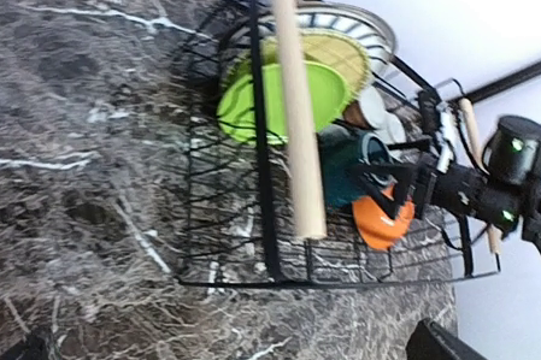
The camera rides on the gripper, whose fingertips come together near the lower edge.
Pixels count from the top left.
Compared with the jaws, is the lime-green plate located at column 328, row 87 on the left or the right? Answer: Right.
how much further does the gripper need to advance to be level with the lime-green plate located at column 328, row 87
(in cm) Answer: 38 centimetres.
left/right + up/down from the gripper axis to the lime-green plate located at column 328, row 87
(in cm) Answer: Right 11 centimetres, then down 5 centimetres.
